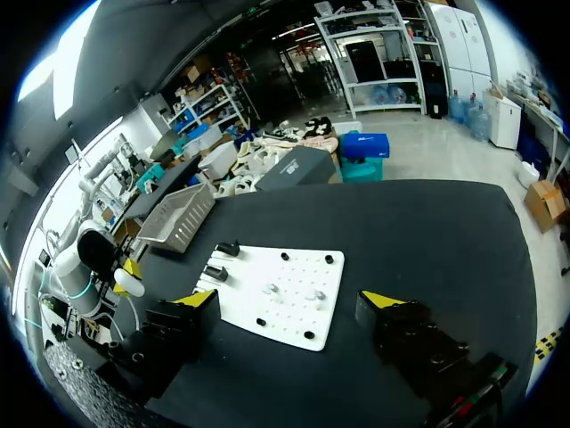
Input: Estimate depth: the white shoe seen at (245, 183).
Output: 0.974 m
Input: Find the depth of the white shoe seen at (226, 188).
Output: 1.023 m
